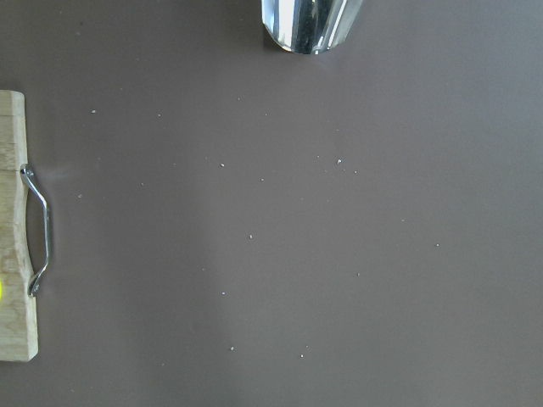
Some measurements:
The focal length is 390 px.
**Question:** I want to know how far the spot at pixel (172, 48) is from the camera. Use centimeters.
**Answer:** approximately 32.8 cm

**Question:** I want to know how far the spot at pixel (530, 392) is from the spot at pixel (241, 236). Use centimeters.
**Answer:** approximately 33.0 cm

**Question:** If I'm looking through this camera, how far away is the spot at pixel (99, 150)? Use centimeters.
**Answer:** approximately 34.1 cm

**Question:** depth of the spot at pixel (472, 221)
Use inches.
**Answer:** approximately 14.2 in

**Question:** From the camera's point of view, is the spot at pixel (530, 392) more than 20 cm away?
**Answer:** yes

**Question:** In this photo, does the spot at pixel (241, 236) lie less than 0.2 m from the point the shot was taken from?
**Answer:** no

